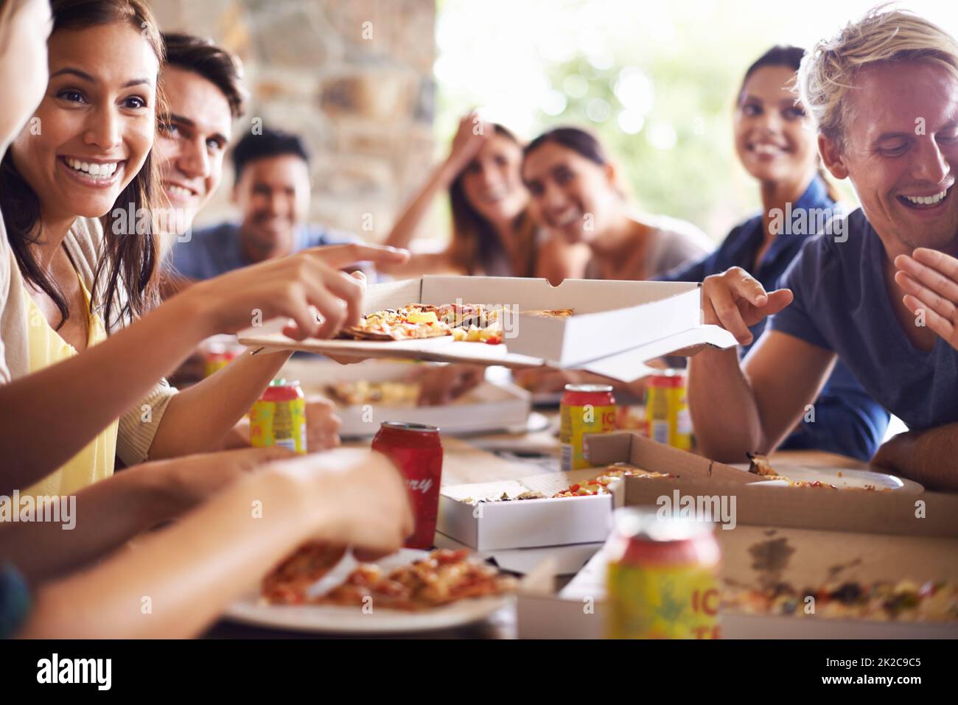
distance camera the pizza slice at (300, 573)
around 106.6 cm

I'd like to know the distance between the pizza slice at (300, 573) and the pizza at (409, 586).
around 8.4 cm

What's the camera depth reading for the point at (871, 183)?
around 151.1 cm

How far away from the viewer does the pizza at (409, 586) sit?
around 107.0 cm

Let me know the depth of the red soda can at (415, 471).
around 122.0 cm

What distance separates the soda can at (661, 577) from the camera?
around 89.8 cm

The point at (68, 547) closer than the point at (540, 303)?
yes

